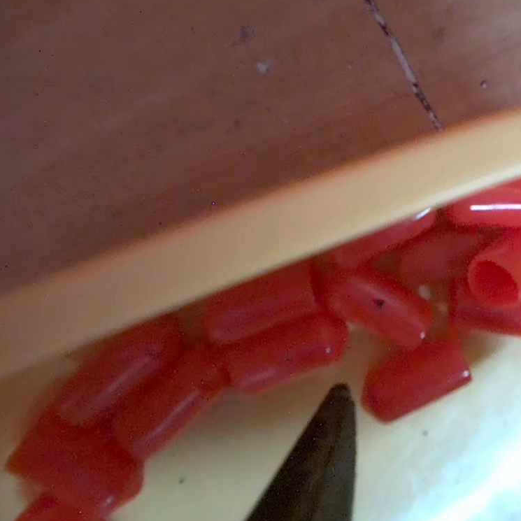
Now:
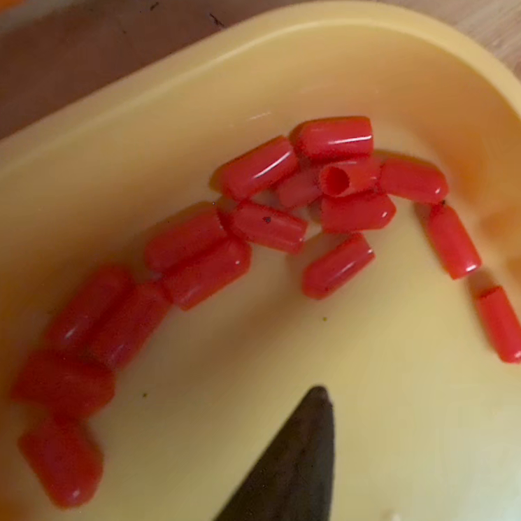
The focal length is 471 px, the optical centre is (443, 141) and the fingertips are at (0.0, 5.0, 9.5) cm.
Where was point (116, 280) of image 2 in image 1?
[167, 343]
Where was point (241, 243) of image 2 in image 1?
[337, 325]
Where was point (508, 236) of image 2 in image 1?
out of view
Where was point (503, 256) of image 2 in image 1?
out of view
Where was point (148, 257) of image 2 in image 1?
[212, 320]
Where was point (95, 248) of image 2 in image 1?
[150, 303]
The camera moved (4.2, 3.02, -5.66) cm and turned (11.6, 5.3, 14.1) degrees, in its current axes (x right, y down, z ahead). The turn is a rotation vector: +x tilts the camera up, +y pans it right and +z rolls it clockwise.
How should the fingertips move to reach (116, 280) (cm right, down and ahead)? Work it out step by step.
Same point in image 1: (167, 343)
Lens distortion: small
Corrected for the turn = (167, 343) rotated by (-11.6, -5.3, -14.1) degrees = (144, 570)
Disparity in y = 570 - 280 = 290 px
Pixels from centre = 570 - 141 = 429 px
Depth = (focal length * move down - pixels from centre * move ahead) / disparity = (471 * 3.02 - 429 * (-5.66)) / 290 = (1422.42 - (-2428.14)) / 290 = 3850.56 / 290 = 13.3 cm
Right of the camera ≈ -9.3 cm
Down from the camera ≈ 3.7 cm
From the fingertips = (right, down, depth) - fingertips = (-9.3, 3.7, 13.3) - (0.0, 5.0, 9.5) = (-9.3, -1.3, 3.8) cm
Would closing now pinch that exact spot? no
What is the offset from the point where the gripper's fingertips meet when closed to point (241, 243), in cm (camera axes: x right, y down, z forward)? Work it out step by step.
Same point in image 1: (337, 325)
Lens distortion: small
Corrected for the turn = (337, 325) rotated by (-11.6, -5.3, -14.1) degrees = (343, 481)
Disparity in y = 481 - 243 = 238 px
Pixels from centre = 481 - 141 = 340 px
Depth = (focal length * move down - pixels from centre * move ahead) / disparity = (471 * 3.02 - 340 * (-5.66)) / 238 = (1422.42 - (-1924.4)) / 238 = 3346.82 / 238 = 14.1 cm
Right of the camera = (x - centre x) * depth / focal length = (241 - 443) * 14.1 / 471 = -6.0 cm
Down from the camera = (y - centre y) * depth / focal length = (243 - 141) * 14.1 / 471 = 3.1 cm
From the fingertips = (right, down, depth) - fingertips = (-6.0, 3.1, 14.1) - (0.0, 5.0, 9.5) = (-6.0, -1.9, 4.6) cm
Would closing now pinch that exact spot? no
